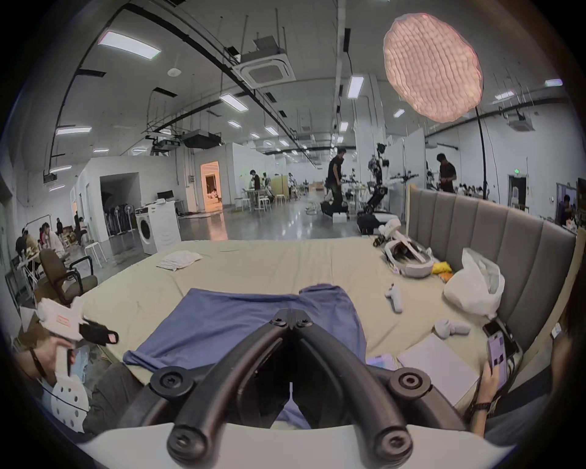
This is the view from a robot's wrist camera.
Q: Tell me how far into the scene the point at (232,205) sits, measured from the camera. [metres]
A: 7.11 m
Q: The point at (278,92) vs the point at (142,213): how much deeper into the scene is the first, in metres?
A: 3.56 m
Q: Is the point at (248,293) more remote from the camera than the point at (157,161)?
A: No
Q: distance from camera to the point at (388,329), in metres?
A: 0.40 m
